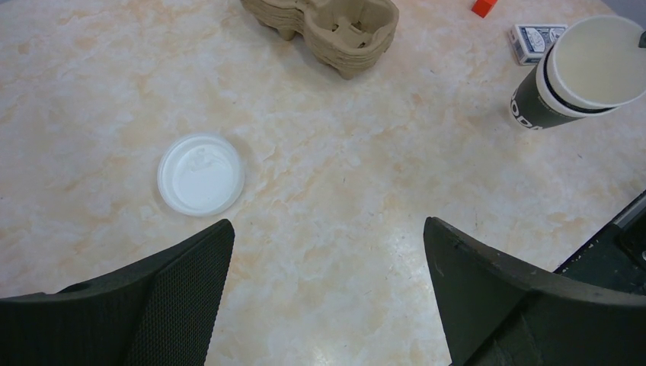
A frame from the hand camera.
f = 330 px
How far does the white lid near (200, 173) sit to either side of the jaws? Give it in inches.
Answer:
5.7 inches left
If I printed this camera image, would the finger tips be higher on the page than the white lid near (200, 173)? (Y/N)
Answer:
N
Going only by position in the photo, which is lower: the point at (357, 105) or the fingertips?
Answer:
the fingertips
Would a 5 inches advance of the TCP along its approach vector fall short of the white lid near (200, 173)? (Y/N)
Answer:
Y
